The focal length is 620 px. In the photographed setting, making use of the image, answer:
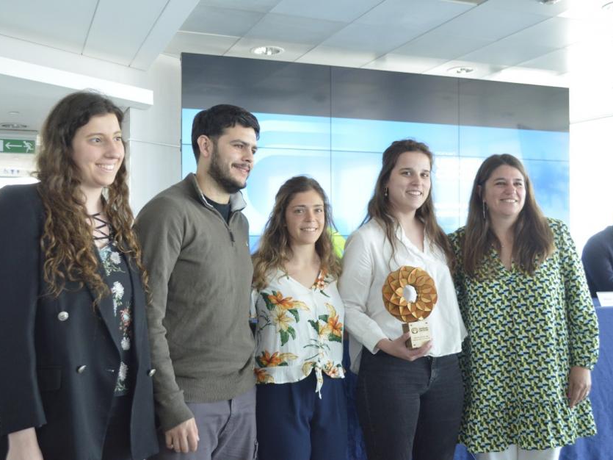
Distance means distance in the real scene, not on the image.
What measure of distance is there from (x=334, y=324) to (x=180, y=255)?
0.59 m

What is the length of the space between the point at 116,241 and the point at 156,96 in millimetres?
6066

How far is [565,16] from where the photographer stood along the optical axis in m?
5.88

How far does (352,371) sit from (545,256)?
0.80 m

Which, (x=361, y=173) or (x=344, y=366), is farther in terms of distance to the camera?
(x=361, y=173)

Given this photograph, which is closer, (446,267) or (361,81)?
(446,267)

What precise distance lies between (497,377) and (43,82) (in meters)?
5.53

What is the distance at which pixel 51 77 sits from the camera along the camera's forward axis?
6.18 meters

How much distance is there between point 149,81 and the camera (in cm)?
726

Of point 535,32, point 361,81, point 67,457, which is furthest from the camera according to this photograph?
point 361,81

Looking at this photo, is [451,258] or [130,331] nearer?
[130,331]

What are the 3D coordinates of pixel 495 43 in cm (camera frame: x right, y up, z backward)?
(203, 200, -674)

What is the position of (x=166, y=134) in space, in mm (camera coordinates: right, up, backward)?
(-1653, 1120, -7298)

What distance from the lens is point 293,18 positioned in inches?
232

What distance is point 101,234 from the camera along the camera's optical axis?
1.58 m

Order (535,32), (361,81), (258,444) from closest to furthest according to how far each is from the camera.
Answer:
(258,444) → (535,32) → (361,81)

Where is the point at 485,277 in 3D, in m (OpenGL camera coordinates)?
(0.64, -0.17, -2.25)

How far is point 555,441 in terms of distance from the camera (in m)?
2.17

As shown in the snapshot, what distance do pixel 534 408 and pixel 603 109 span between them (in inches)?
374

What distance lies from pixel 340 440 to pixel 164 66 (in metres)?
6.21

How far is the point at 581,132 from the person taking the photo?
1147 cm

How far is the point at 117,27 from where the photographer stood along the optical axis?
18.7ft

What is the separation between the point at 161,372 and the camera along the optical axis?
5.47 feet
